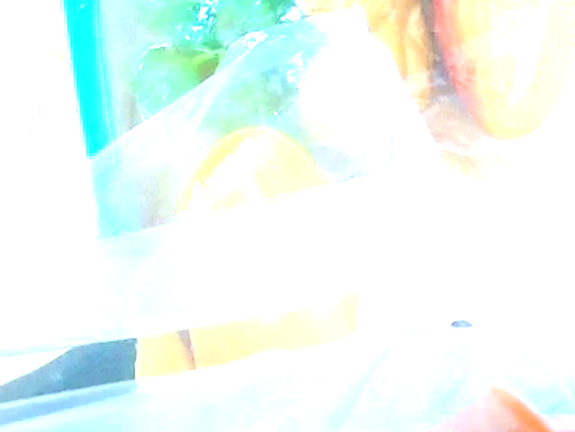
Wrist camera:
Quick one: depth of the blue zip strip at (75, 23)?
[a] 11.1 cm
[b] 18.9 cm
b
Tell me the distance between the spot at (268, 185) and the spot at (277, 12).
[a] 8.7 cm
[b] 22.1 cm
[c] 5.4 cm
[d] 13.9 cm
c
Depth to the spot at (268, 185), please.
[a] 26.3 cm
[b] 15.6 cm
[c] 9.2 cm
b
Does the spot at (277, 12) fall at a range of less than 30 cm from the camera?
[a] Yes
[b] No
a
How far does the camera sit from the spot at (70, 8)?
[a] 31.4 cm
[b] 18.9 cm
b
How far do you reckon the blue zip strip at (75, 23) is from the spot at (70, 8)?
0.5 cm
